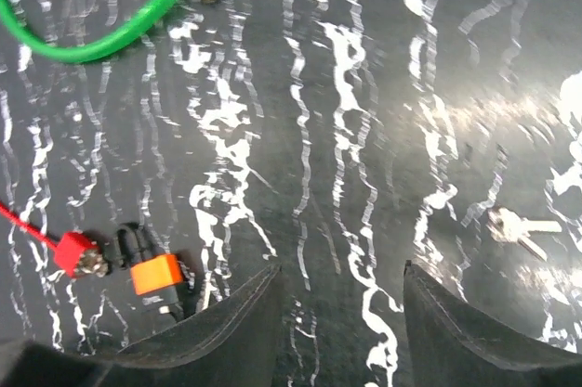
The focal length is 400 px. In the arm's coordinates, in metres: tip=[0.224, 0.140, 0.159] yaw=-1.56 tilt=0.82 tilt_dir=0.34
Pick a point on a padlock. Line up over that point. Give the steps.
Padlock: at (156, 276)
Spot straight below the gripper: (403, 223)
Gap right in the image ≈ -0.206 m
Gap up in the image ≈ -0.048 m
Image right, in the arm's axes = (cos(yaw), sin(yaw)) = (cos(-1.56), sin(-1.56)) = (0.011, -1.000)
Image up, in the arm's axes = (-sin(yaw), cos(yaw)) = (1.000, 0.011)
Move = gap right × image right + gap up × image up = -0.206 × (0.011, -1.000) + (-0.048) × (1.000, 0.011) = (-0.050, 0.205) m
Target = tip + move = (0.224, 0.140) + (-0.050, 0.205) = (0.174, 0.345) m
Length of the move = √((-0.050)² + 0.205²) = 0.211 m
Already lined up (within 0.02 m)? 0.211 ≥ 0.02, so no
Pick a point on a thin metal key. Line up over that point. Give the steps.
Thin metal key: at (512, 227)
Spot straight below the gripper: (403, 223)
Gap right in the image ≈ 0.074 m
Gap up in the image ≈ -0.001 m
Image right, in the arm's axes = (cos(yaw), sin(yaw)) = (cos(-1.56), sin(-1.56)) = (0.011, -1.000)
Image up, in the arm's axes = (-sin(yaw), cos(yaw)) = (1.000, 0.011)
Move = gap right × image right + gap up × image up = 0.074 × (0.011, -1.000) + (-0.001) × (1.000, 0.011) = (0.000, -0.074) m
Target = tip + move = (0.224, 0.140) + (0.000, -0.074) = (0.224, 0.066) m
Length of the move = √(0.000² + (-0.074)²) = 0.074 m
Already lined up (within 0.02 m)? 0.074 ≥ 0.02, so no
